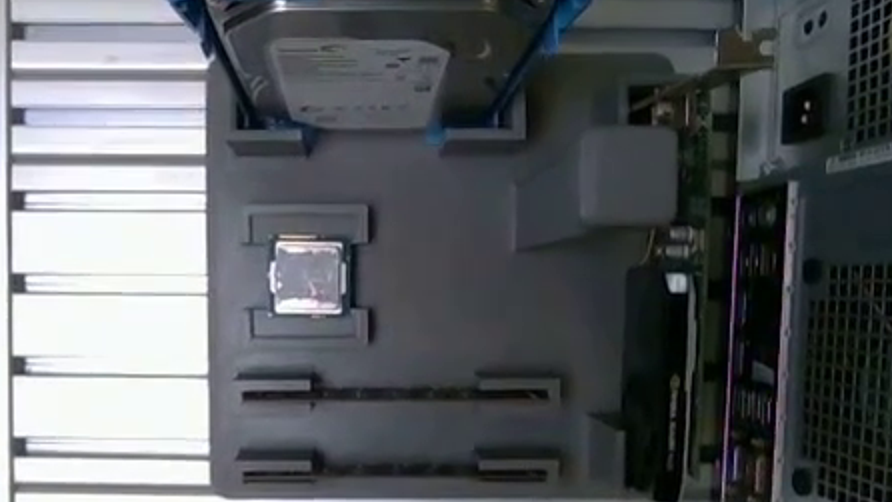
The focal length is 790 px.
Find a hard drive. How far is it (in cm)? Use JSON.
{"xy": [377, 55], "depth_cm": 25.8}
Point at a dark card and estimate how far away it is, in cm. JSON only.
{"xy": [663, 395], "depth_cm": 30.1}
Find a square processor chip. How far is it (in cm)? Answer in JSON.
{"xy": [307, 277], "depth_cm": 35.6}
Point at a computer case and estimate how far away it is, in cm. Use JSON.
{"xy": [887, 343], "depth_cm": 26.2}
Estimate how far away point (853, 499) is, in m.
0.276
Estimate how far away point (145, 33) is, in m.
0.371
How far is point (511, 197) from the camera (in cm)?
36.5
